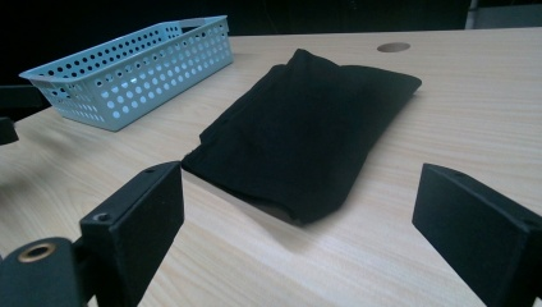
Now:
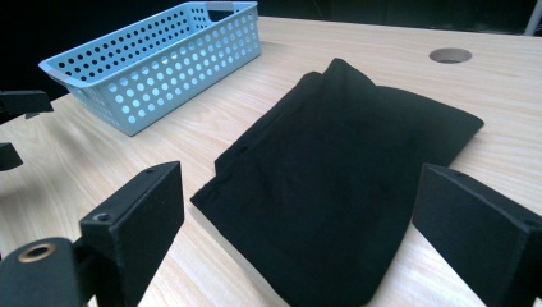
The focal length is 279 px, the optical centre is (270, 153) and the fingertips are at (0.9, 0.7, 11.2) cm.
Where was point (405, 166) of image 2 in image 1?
[362, 111]
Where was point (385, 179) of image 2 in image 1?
[346, 121]
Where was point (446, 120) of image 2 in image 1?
[391, 80]
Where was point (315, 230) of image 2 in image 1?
[293, 161]
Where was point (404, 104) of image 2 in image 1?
[357, 73]
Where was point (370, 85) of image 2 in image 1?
[329, 64]
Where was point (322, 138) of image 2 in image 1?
[293, 104]
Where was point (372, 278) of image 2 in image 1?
[344, 182]
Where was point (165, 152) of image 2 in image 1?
[151, 138]
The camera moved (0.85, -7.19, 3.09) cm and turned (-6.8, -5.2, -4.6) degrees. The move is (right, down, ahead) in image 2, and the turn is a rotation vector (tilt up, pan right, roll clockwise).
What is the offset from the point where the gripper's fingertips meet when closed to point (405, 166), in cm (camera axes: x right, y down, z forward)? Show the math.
Match in image 1: (362, 111)
Lens distortion: small
Corrected for the turn = (362, 111) rotated by (6.8, 5.2, 4.6) degrees = (398, 83)
Parallax in y = 83 − 166 = -83 px
Pixels from centre = 83 − 153 = -70 px
Depth = (focal length × move down − pixels from centre × move ahead) / parallax = (279 × (-7.19) − (-70) × 3.09) / (-83) = (-2006.01 − (-216.3)) / (-83) = -1789.71 / (-83) = 21.6 cm
Right of the camera = (x − centre x) × depth / focal length = (405 − 270) × 21.6 / 279 = 10.5 cm
Down from the camera = (y − centre y) × depth / focal length = (166 − 153) × 21.6 / 279 = 1.0 cm
From the fingertips = (right, down, depth) − fingertips = (10.5, 1.0, 21.6) − (0.9, 0.7, 11.2) = (9.6, 0.3, 10.4) cm
Would the fingertips close on that exact spot? no
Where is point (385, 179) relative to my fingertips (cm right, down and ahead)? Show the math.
Match in image 1: (346, 121)
Lens distortion: small
Corrected for the turn = (346, 121) rotated by (6.8, 5.2, 4.6) degrees = (380, 93)
Parallax in y = 93 − 179 = -86 px
Pixels from centre = 93 − 153 = -60 px
Depth = (focal length × move down − pixels from centre × move ahead) / parallax = (279 × (-7.19) − (-60) × 3.09) / (-86) = (-2006.01 − (-185.4)) / (-86) = -1820.61 / (-86) = 21.2 cm
Right of the camera = (x − centre x) × depth / focal length = (385 − 270) × 21.2 / 279 = 8.7 cm
Down from the camera = (y − centre y) × depth / focal length = (179 − 153) × 21.2 / 279 = 2.0 cm
From the fingertips = (right, down, depth) − fingertips = (8.7, 2.0, 21.2) − (0.9, 0.7, 11.2) = (7.8, 1.3, 10.0) cm
Would the fingertips close on that exact spot? no
